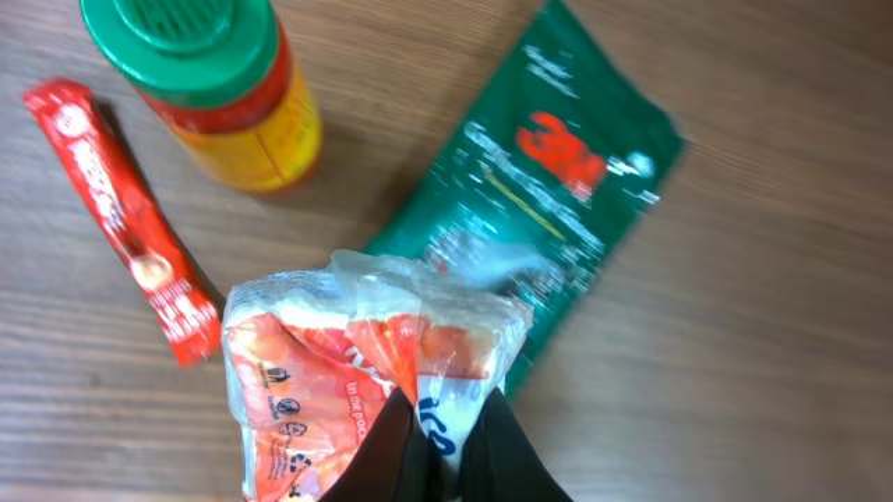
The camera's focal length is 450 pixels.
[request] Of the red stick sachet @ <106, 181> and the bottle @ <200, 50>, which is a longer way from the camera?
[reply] red stick sachet
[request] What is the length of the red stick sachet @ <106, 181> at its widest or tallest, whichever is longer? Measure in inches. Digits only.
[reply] 6.3
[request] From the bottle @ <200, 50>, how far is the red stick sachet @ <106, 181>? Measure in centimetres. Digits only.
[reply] 16.2
